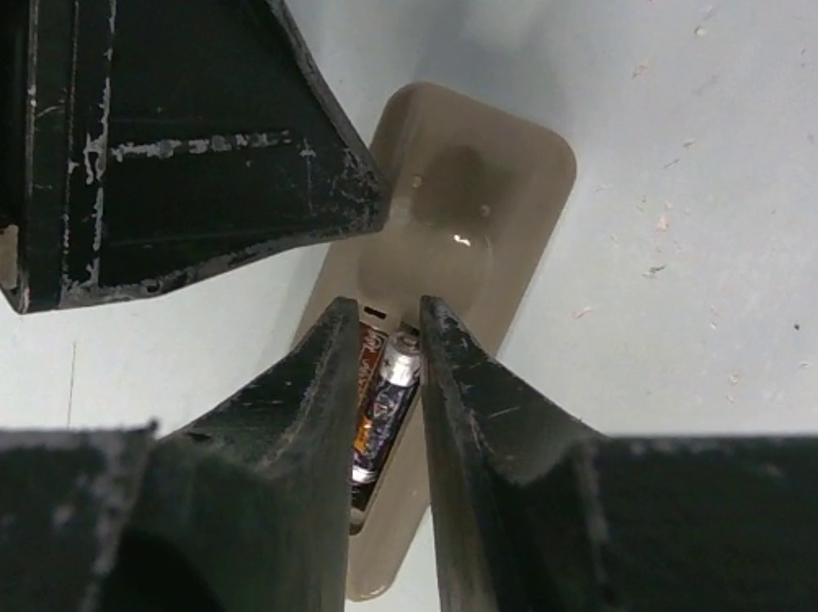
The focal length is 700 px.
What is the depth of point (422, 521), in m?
0.196
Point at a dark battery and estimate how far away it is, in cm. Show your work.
Pixel: (402, 358)
Opposite edges: (362, 486), (411, 335)
Apparent size = √((411 − 362)² + (486 − 335)²) = 159 px
Actual size ≈ 3.9 cm
Depth = focal length × actual size / apparent size = 700 × 3.9 / 159 = 17.2 cm
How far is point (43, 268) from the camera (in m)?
0.095
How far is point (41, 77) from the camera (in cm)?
8.8
